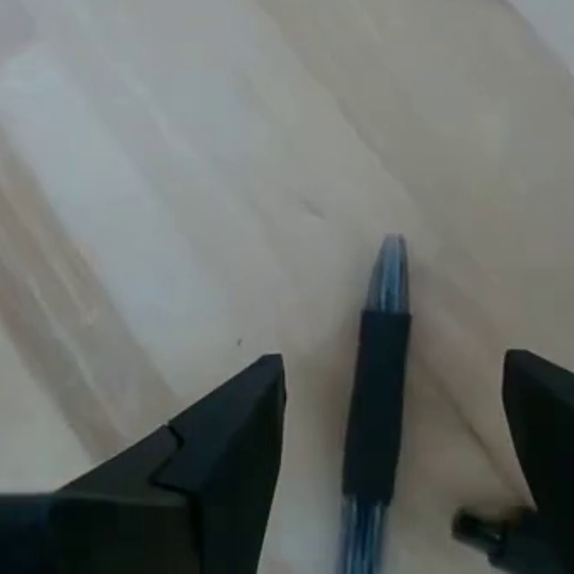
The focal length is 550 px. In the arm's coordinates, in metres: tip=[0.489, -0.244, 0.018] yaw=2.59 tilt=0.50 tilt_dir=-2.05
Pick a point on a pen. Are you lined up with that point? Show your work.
Pen: pixel (378, 370)
Where the gripper would land: (390, 369)
Offset right in the picture ≈ -0.002 m
Offset up in the picture ≈ 0.000 m
Picture right, in the arm's axes = (cos(yaw), sin(yaw)) = (cos(2.59), sin(2.59)) = (-0.852, 0.524)
Picture up, in the arm's axes = (-sin(yaw), cos(yaw)) = (-0.524, -0.852)
Move = offset right × picture right + offset up × picture up = -0.002 × (-0.852, 0.524) + 0.000 × (-0.524, -0.852) = (0.002, -0.001) m
Target = tip + move = (0.489, -0.244) + (0.002, -0.001) = (0.491, -0.245) m
Distance to move = √(0.002² + (-0.001)²) = 0.002 m
Lined up (within 0.02 m)? 0.002 < 0.02, so yes
